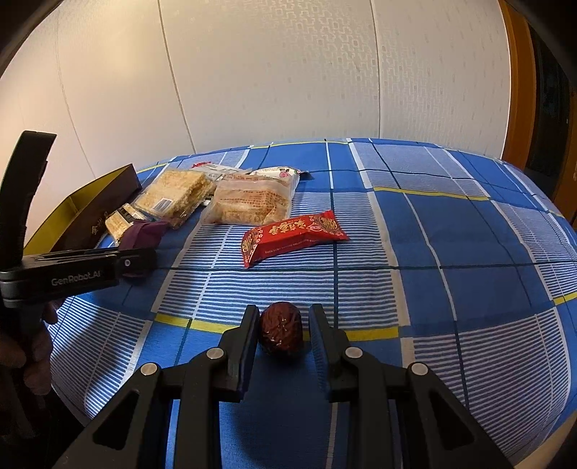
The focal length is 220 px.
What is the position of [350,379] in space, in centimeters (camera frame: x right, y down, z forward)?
(2.4, 4.6, 6.7)

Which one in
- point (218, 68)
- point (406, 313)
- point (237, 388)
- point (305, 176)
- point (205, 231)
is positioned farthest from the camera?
point (218, 68)

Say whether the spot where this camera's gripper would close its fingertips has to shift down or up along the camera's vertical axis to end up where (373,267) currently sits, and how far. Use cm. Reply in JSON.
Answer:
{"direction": "up", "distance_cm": 2.5}

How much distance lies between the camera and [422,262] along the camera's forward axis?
0.464 ft

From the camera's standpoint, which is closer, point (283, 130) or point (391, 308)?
point (391, 308)

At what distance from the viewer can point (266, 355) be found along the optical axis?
114mm

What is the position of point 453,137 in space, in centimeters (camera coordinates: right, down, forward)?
(36.7, -24.6, 32.7)

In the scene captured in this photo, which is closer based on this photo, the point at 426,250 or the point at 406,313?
the point at 406,313

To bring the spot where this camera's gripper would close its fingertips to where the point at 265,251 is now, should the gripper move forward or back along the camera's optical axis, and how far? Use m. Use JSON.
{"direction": "forward", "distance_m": 0.035}

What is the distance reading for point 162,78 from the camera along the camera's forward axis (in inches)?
11.82

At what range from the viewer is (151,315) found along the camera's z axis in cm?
14.2

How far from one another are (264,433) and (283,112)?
0.449 m

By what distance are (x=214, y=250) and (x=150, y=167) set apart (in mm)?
370

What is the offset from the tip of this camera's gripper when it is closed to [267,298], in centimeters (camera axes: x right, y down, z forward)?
(-1.2, -0.6, 1.2)

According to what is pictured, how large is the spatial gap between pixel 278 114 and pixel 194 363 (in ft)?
1.381

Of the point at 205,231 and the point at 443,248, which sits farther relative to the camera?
the point at 205,231

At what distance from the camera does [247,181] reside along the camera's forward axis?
0.705ft

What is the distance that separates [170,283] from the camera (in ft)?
0.531

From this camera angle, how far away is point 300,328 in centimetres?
11.2

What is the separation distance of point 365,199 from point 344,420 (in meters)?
0.189

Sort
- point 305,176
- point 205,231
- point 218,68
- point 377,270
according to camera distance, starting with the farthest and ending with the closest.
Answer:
1. point 218,68
2. point 305,176
3. point 205,231
4. point 377,270

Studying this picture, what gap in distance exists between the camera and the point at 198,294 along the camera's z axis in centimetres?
15.2

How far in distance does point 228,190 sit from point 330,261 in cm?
12.1

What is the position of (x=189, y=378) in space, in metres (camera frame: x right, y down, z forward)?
(-0.032, 0.044, 0.062)

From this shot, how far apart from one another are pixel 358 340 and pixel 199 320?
102 millimetres

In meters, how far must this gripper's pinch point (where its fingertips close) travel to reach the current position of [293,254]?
0.050

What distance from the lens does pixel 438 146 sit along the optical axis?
0.964 feet
